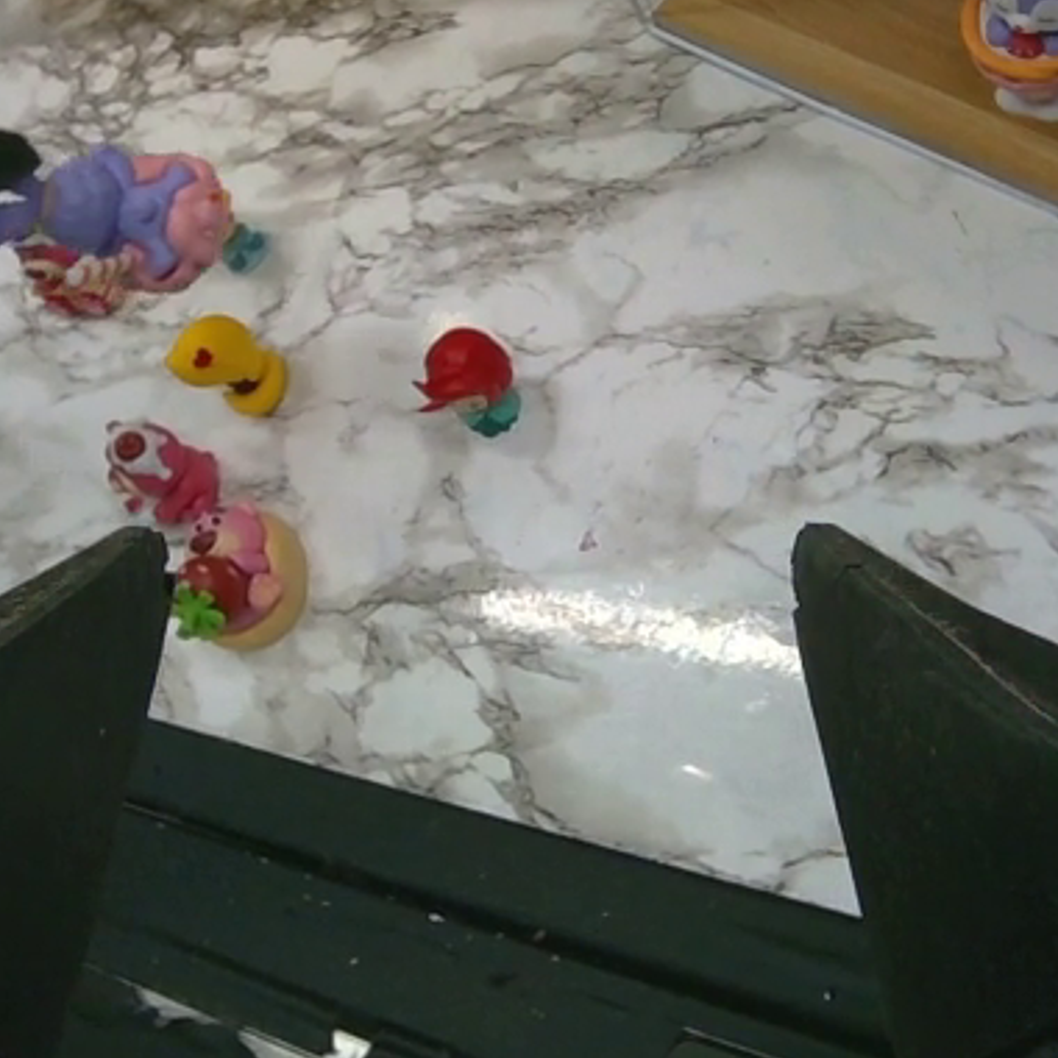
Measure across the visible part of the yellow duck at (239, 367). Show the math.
Physical span: about 5.5 cm
Edges: (179, 334), (283, 392)
Span in pixels = sqrt((283 - 179)^2 + (392 - 334)^2) = 119 px
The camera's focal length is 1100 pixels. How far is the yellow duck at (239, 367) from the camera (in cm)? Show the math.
Depth = focal length * physical span / span in pixels = 1100 * 5.5 / 119 = 50.8 cm
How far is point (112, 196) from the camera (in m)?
0.402
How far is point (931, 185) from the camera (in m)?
0.436
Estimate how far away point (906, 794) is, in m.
0.105
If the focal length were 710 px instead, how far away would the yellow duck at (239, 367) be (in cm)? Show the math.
Depth = focal length * physical span / span in pixels = 710 * 5.5 / 119 = 32.8 cm
